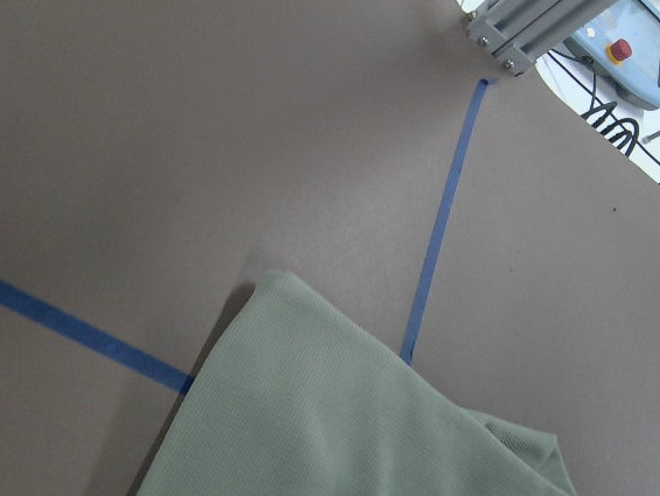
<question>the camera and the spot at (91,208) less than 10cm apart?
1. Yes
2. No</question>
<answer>2</answer>
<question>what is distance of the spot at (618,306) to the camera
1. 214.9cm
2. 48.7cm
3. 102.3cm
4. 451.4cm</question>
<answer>2</answer>
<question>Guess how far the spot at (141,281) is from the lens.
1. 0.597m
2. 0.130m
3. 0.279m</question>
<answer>3</answer>
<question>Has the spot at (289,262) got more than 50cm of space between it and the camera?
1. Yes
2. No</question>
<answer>2</answer>
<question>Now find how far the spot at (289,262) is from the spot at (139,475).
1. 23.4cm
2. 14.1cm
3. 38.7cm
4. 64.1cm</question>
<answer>2</answer>
